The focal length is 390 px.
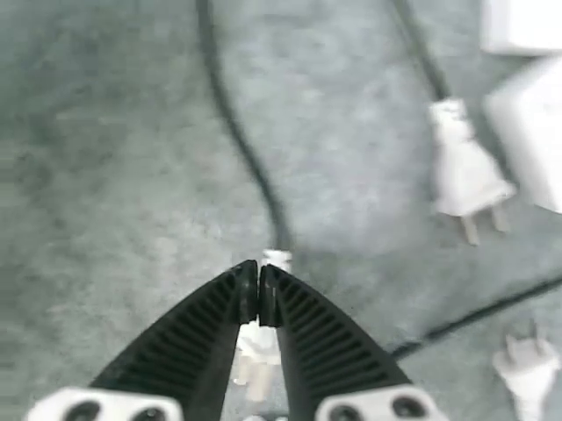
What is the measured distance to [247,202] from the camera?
5.71 inches

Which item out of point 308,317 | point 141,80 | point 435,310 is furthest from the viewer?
point 435,310

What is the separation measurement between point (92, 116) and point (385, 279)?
0.401 ft

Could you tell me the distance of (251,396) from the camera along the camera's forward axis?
16.2cm

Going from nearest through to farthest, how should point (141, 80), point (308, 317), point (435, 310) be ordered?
point (308, 317), point (141, 80), point (435, 310)

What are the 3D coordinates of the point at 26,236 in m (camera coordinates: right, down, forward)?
(-0.092, 0.009, 0.139)

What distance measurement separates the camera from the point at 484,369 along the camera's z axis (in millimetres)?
172

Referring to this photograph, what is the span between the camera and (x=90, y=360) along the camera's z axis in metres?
0.15

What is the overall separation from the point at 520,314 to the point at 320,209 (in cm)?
9.9

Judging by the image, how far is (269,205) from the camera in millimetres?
146

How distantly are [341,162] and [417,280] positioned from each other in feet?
0.19

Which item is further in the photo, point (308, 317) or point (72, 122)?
point (72, 122)

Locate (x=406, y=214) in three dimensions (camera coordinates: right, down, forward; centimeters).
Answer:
(4.5, 0.1, 15.3)

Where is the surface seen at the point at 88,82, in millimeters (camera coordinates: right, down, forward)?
(-66, -42, 131)

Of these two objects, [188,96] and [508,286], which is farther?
[508,286]

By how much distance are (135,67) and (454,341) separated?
162 millimetres

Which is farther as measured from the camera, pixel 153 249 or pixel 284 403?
pixel 284 403

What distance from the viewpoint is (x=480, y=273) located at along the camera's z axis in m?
0.16

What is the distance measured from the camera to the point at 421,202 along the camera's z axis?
0.15m

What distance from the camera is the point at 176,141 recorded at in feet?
0.45

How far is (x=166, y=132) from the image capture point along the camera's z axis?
0.14 m

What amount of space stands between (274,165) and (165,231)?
0.05 meters

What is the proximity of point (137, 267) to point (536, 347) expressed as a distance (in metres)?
0.17
